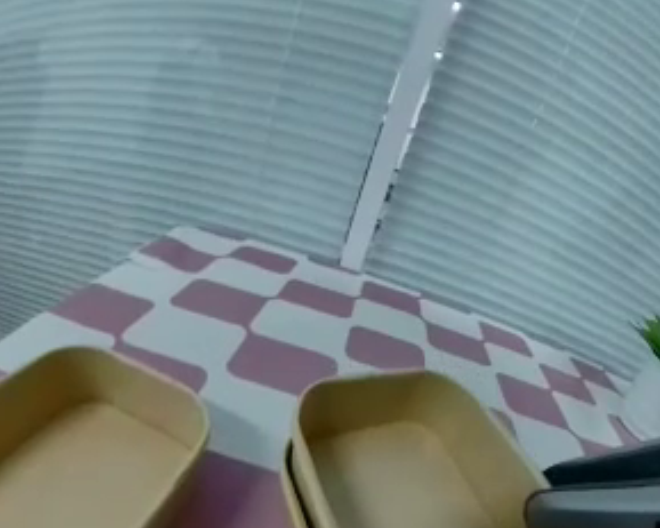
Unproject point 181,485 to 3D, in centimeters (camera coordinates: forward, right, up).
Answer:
(12.6, -7.0, -9.4)

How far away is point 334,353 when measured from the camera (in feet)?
1.00

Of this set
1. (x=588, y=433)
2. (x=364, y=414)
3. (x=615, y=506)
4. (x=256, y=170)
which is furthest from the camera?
(x=256, y=170)

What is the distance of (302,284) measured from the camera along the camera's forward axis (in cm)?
42.5

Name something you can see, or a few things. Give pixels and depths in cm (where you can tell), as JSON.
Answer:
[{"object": "held container", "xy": [421, 476], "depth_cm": 14.8}, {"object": "empty container", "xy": [26, 501]}]

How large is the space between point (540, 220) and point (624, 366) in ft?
1.11

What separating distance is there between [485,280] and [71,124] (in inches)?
28.50

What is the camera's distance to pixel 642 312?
466 mm

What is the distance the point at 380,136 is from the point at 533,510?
1.448 feet

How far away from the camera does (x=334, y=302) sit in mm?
400

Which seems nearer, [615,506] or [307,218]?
[615,506]

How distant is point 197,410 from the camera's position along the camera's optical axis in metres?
0.15

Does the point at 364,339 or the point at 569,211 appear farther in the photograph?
the point at 569,211

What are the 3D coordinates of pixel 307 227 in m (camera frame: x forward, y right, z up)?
(0.537, -0.034, 0.055)

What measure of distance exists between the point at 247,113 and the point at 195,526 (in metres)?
0.51

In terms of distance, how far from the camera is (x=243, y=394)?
22.9 cm

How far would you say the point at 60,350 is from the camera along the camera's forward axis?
0.17 metres

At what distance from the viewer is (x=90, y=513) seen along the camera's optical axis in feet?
0.39
